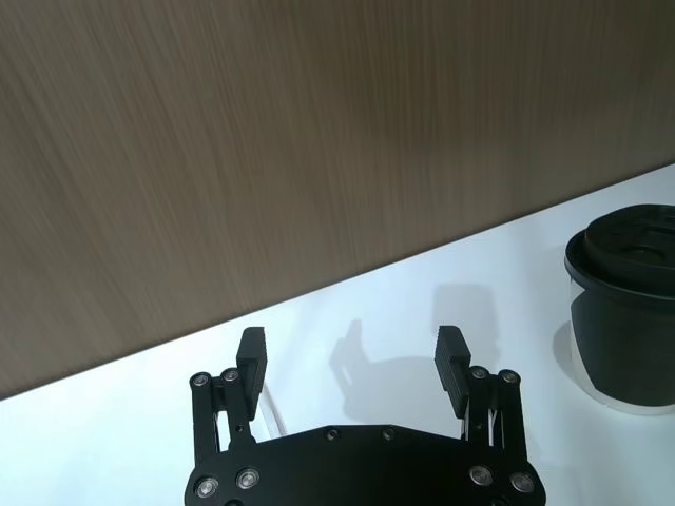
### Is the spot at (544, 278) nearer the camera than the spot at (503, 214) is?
Yes.

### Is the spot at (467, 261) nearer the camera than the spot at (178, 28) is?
No.

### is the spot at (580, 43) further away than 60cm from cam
No.

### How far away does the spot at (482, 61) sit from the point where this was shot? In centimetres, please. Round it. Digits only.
39

